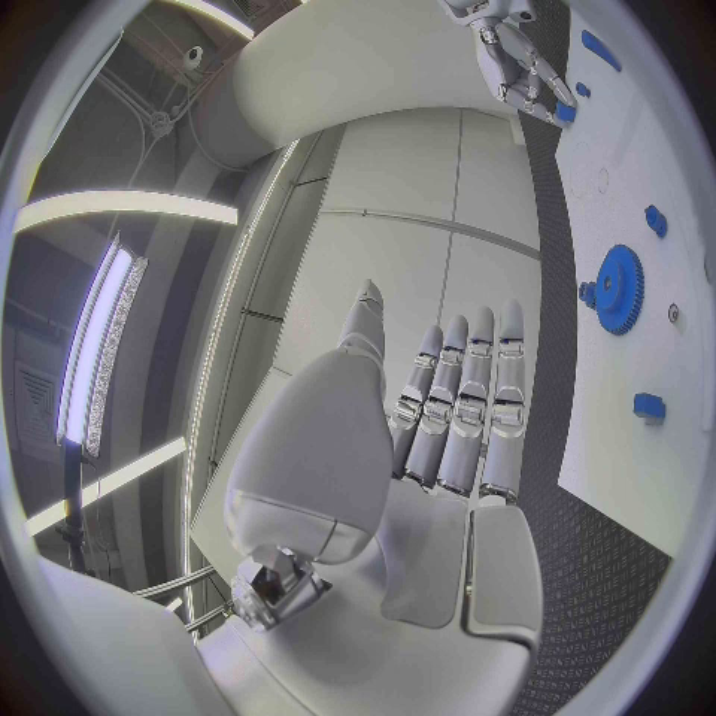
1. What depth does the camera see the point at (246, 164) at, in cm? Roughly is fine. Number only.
163
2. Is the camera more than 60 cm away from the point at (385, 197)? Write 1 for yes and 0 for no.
1
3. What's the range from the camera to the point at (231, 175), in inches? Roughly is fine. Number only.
68
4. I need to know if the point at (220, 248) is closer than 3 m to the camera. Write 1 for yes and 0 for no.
1
